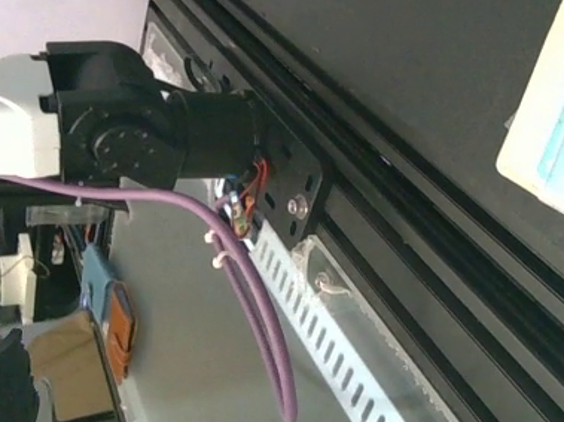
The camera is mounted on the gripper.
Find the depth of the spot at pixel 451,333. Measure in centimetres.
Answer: 28.2cm
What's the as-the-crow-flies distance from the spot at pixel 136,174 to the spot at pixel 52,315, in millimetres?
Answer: 1137mm
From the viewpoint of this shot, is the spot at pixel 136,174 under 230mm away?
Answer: no
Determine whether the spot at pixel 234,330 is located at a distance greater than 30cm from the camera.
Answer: yes
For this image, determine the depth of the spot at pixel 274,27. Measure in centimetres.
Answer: 42.4cm
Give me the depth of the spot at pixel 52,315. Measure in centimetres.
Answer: 137.8cm
